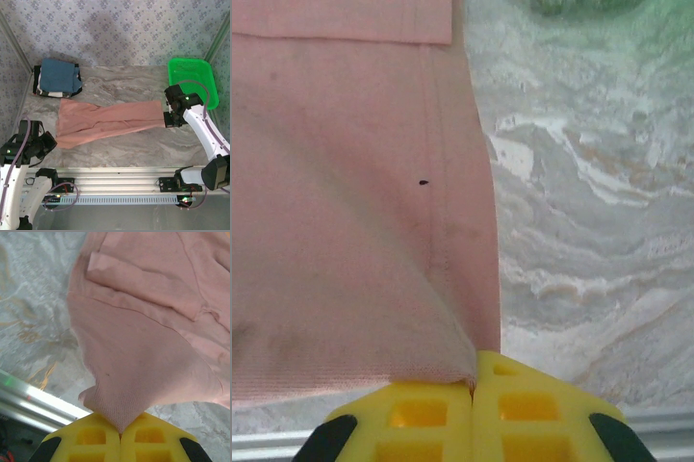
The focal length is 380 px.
From the viewpoint of this photo, point x=240, y=105 is 19.3 cm away.
Point x=576, y=300 and point x=587, y=124 sit about 12.4 cm from each other.
A straight line from point x=240, y=105 to point x=525, y=108 would be 16.0 cm long.
From the lens, point x=525, y=108 is about 23.4 cm away.
Point x=635, y=15 has a depth from the camera of 22.7 cm.
Between point x=374, y=99 and point x=684, y=195, the one closer to the camera is point x=374, y=99.
From the lens, point x=576, y=300 is about 27.2 cm away.
